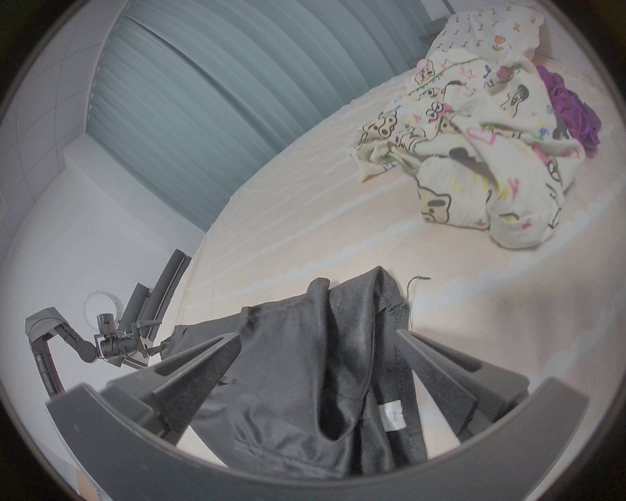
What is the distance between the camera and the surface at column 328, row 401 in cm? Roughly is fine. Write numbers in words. ten centimetres
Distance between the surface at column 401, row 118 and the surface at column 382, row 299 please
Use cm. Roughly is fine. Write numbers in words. twenty-one centimetres
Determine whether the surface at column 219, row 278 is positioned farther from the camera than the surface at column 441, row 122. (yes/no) yes
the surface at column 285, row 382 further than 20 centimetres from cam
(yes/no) no
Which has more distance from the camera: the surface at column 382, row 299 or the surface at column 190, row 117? the surface at column 190, row 117
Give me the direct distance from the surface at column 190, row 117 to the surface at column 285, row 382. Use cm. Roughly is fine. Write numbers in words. one hundred ninety-three centimetres
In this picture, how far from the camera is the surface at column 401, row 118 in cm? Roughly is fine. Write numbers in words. fifteen centimetres
